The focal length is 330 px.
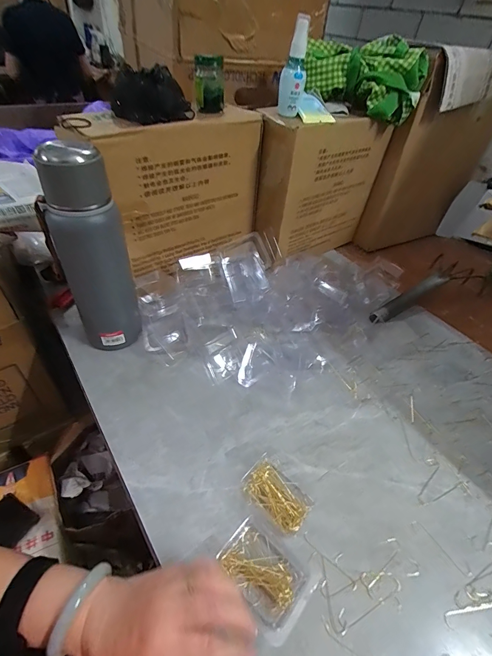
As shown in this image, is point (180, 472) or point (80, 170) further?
point (180, 472)

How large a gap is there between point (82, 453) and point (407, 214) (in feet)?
3.07

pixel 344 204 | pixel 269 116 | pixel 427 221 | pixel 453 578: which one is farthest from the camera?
pixel 427 221

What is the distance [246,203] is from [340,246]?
313 mm

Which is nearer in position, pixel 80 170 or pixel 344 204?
pixel 80 170

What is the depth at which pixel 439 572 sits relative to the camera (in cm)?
33.4

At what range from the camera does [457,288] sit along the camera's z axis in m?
0.71

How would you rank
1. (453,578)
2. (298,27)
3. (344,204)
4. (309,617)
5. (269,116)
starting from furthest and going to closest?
(344,204)
(269,116)
(298,27)
(453,578)
(309,617)

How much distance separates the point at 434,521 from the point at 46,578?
398 millimetres

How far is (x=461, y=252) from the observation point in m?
0.88

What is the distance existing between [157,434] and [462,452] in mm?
400

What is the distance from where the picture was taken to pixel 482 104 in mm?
687

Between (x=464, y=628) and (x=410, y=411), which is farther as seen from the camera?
(x=410, y=411)

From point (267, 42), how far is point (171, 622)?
0.90 meters

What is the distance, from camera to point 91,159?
33.3 cm

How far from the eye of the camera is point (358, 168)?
65.6cm

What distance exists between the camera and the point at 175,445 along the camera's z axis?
1.329ft

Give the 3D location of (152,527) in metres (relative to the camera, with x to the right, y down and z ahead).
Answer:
(-0.097, 0.207, 0.339)

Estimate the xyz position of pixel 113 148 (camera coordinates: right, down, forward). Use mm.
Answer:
(-164, -222, 404)

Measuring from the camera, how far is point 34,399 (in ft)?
2.21

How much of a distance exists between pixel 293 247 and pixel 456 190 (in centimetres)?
49.9

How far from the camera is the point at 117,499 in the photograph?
68.3 centimetres

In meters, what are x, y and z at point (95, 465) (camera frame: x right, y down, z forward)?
(-0.314, 0.287, 0.680)
